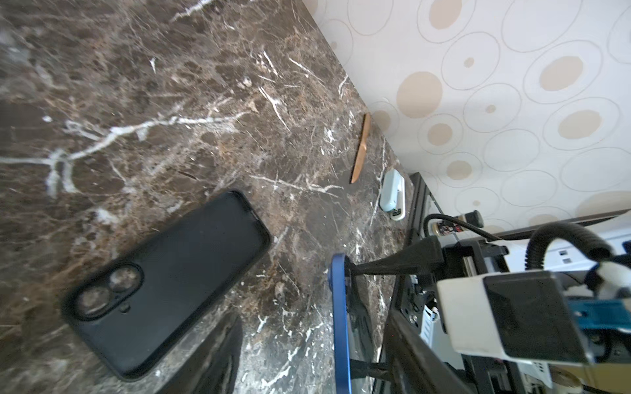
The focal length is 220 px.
In camera coordinates, the black case seen at 163,290 has a depth of 17.5 centimeters.
The width across the black case seen at 163,290 works out to 7.5 centimeters.
